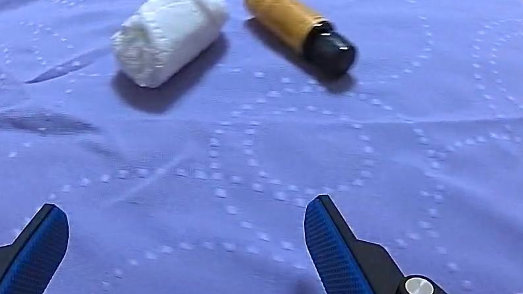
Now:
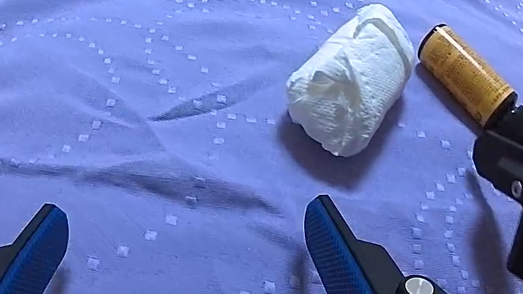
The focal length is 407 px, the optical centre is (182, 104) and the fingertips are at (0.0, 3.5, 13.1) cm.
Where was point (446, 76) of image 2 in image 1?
[266, 20]
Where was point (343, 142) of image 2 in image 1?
[145, 75]
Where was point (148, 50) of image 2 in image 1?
[35, 39]
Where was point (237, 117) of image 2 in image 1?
[85, 74]
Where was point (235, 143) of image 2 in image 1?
[81, 91]
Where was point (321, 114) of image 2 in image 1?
[128, 57]
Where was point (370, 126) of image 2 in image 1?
[162, 59]
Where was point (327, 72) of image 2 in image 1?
[129, 25]
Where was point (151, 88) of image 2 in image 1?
[30, 63]
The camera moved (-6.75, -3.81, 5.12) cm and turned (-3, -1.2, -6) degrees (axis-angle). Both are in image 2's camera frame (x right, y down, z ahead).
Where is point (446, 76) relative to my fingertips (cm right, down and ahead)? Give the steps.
Same point in image 1: (266, 20)
Lens distortion: too large to triangulate
Depth by eye ≈ 16.0 cm
Right of the camera ≈ 12.3 cm
Down from the camera ≈ -1.3 cm
Offset = (right, down, depth) - fingertips = (12.3, -1.3, 16.0) - (0.0, 3.5, 13.1) = (12.3, -4.8, 2.9) cm
Between the fingers? no
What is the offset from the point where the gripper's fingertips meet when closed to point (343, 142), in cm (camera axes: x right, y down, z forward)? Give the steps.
Same point in image 1: (145, 75)
Lens distortion: small
Corrected for the turn = (145, 75) rotated by (3, 1.2, 6) degrees = (158, 50)
Disparity in x = 158 - 343 = -185 px
Pixels from centre = 158 - 182 = -24 px
Depth = (focal length × move right - pixels from centre × move ahead) / disparity = (407 × (-6.75) - (-24) × 5.12) / (-185) = (-2747.25 - (-122.88)) / (-185) = -2624.37 / (-185) = 14.2 cm
Right of the camera ≈ 6.0 cm
Down from the camera ≈ 1.4 cm
Offset = (right, down, depth) - fingertips = (6.0, 1.4, 14.2) - (0.0, 3.5, 13.1) = (6.0, -2.1, 1.1) cm
Between the fingers? no
